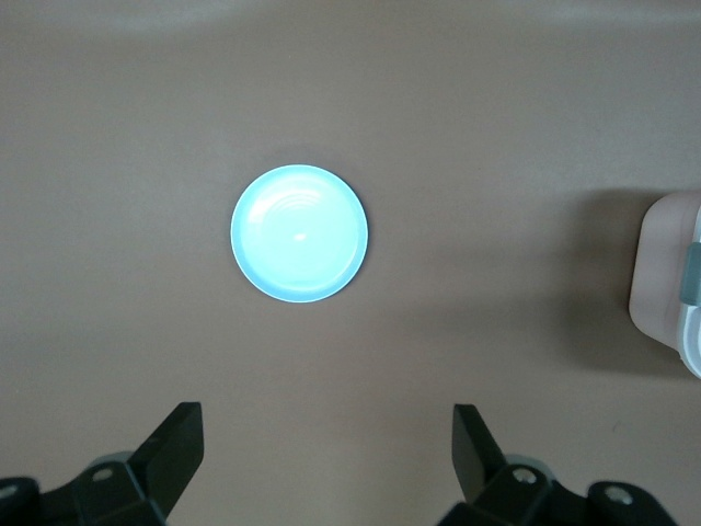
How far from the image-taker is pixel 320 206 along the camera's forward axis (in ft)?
1.896

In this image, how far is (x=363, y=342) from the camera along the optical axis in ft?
1.972

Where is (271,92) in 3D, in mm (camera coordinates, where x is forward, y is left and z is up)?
(570, 112, 236)

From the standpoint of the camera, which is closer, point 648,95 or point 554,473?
point 648,95

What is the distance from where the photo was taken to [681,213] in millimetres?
478

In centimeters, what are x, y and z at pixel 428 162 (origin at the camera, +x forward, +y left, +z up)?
(57.3, -10.1, 14.2)

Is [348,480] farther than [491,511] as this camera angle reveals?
Yes

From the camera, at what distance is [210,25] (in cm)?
56.3

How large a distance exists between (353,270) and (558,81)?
369mm

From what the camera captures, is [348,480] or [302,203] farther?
[348,480]

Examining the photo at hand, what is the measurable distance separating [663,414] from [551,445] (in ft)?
0.531

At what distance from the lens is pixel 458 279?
1.929ft

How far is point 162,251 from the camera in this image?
1.961ft

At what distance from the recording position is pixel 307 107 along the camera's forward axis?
0.570 metres

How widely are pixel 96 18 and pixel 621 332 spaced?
32.93 inches

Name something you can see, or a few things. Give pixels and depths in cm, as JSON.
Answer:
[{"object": "light blue plate", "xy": [298, 232], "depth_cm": 58.4}]

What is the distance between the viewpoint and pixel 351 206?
1.874 ft

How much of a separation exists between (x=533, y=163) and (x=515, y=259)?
130 mm
